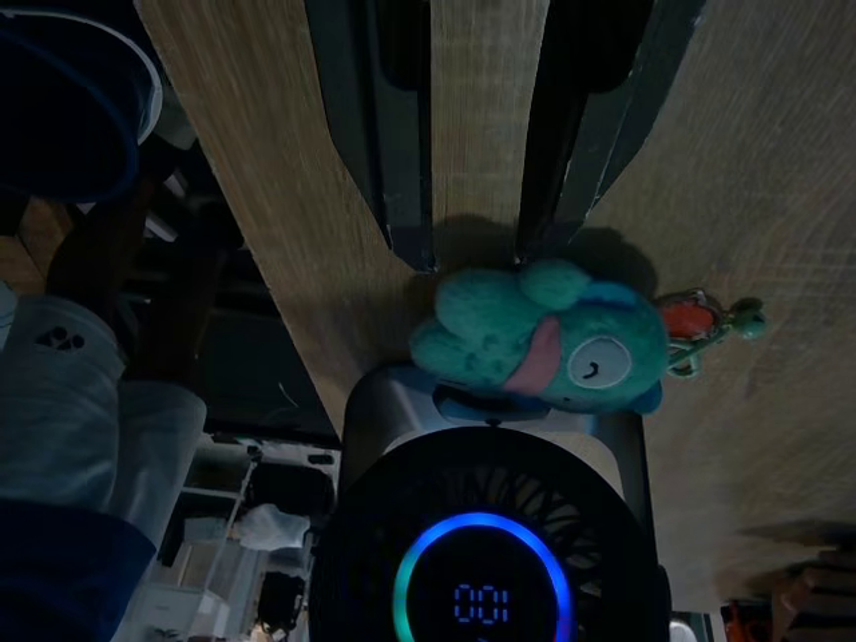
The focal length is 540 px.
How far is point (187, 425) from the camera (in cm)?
91.3
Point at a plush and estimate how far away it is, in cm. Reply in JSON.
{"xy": [549, 341], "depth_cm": 19.7}
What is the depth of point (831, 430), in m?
0.316
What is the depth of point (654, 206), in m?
0.182
